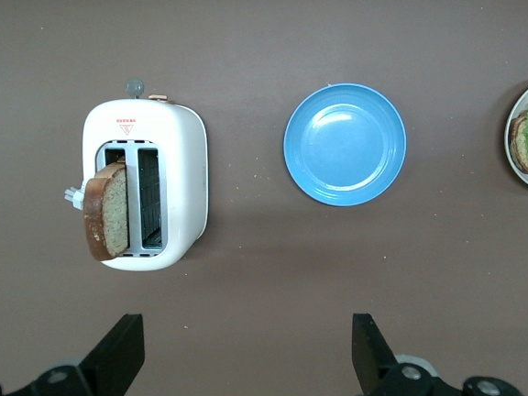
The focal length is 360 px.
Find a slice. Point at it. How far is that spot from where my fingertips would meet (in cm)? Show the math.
Where the fingertips would meet: at (249, 321), depth ≈ 16.4 cm
Slice: at (106, 201), depth ≈ 39.1 cm
Ahead = object depth - fingertip depth = 39.1 - 16.4 = 22.7 cm
Right of the fingertips ≈ -17.2 cm
Down from the fingertips ≈ -4.7 cm
Straight-line distance = √(ahead² + right² + down²) = √(22.7² + (-17.2)² + (-4.7)²) = 28.9 cm
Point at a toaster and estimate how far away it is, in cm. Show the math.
Pixel: (159, 137)
Edges: (136, 81), (136, 269)
Span in the image = 269 - 81 = 188 px
Physical span ≈ 24.2 cm
Distance = focal length × physical span / span in the image = 360 × 24.2 / 188 = 46.3 cm
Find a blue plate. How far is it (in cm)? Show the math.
Pixel: (345, 144)
Edges: (345, 83), (345, 205)
Span in the image = 205 - 83 = 122 px
Physical span ≈ 19.8 cm
Distance = focal length × physical span / span in the image = 360 × 19.8 / 122 = 58.4 cm
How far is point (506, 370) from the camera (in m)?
0.658
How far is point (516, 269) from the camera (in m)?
0.630
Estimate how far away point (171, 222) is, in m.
0.449
